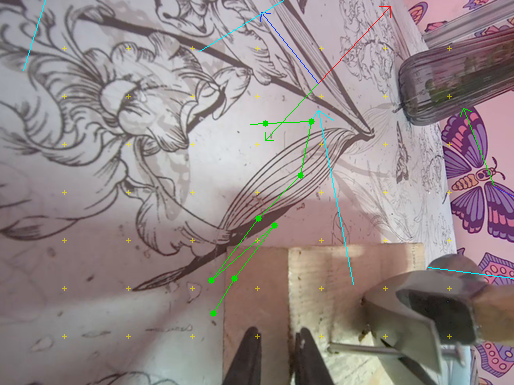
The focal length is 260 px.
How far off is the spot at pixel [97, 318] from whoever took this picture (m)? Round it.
0.09m
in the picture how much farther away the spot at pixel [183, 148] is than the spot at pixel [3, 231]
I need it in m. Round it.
0.04m
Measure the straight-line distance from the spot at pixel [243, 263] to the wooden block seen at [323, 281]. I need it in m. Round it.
0.04m
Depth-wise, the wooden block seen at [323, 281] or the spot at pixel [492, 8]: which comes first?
The wooden block seen at [323, 281]
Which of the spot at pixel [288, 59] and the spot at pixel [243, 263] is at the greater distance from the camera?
The spot at pixel [288, 59]
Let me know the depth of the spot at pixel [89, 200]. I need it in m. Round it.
0.09m
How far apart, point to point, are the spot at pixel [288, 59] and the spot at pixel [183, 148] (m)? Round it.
0.11m
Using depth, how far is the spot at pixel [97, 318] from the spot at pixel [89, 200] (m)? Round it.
0.04m
